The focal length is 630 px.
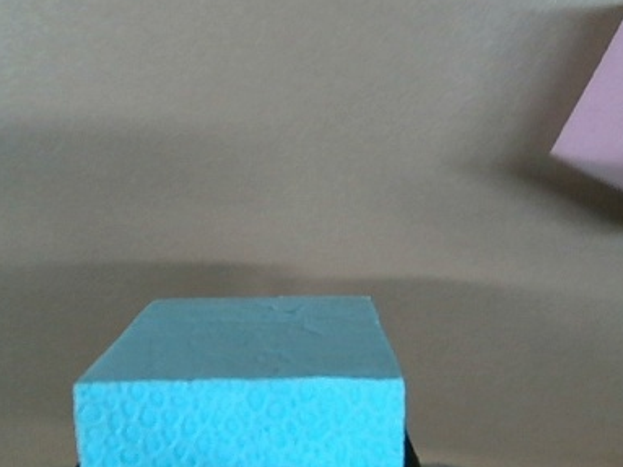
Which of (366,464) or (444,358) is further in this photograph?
(444,358)

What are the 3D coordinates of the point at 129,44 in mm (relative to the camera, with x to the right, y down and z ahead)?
(-65, -67, 219)

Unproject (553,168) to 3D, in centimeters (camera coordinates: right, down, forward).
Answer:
(8.8, -2.4, 22.8)

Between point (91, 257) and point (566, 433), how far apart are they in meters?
0.195

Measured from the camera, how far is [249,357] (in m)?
0.121

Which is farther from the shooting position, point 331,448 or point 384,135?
point 384,135

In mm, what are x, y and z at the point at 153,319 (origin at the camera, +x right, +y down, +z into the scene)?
(-37, 20, 149)

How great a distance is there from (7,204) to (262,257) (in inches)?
3.85

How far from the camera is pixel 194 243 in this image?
0.235 meters

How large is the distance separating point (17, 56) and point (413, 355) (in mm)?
184

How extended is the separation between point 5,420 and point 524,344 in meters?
0.205

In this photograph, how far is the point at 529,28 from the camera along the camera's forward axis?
21.7cm

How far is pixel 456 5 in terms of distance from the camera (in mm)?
215

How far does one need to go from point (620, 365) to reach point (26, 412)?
232 mm

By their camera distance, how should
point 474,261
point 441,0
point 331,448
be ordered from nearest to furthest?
point 331,448
point 441,0
point 474,261

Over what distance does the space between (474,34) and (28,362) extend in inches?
8.19

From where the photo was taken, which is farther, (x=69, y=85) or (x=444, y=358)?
(x=444, y=358)

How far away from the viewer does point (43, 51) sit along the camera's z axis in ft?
0.721

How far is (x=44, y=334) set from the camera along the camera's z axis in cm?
24.4

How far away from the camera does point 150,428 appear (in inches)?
4.36

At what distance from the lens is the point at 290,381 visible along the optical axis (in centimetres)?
11.0

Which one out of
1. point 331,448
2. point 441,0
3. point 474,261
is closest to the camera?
point 331,448

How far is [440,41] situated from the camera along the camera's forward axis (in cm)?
21.8
